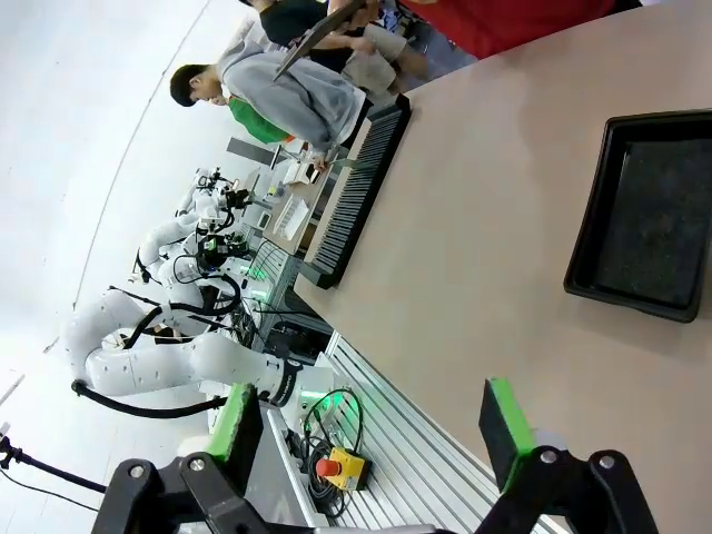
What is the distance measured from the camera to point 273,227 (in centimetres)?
245.1

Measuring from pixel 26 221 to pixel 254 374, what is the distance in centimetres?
516.5

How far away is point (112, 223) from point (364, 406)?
4.867 metres

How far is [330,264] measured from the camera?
2.921 ft

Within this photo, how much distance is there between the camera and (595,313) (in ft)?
1.047

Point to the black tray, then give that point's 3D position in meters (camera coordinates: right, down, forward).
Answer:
(651, 217), at (0.260, -0.051, 0.285)

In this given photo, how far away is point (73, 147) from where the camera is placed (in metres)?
3.990

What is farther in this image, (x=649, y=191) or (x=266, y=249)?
(x=266, y=249)

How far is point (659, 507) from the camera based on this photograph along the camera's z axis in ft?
0.637

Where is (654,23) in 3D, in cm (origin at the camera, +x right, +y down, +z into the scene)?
(35.6, -30.2, 31.2)

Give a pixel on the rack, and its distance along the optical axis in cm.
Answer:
(358, 189), 92.4 cm

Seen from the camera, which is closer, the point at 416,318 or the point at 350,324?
the point at 416,318

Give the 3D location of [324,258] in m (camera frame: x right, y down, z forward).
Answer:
(-0.079, -0.040, 0.943)

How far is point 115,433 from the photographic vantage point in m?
3.178

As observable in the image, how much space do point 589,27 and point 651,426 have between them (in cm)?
51.3

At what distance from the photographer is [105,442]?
2.984 metres

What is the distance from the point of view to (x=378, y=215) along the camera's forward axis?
2.704 feet

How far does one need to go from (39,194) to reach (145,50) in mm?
2292

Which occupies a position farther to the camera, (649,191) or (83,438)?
(83,438)
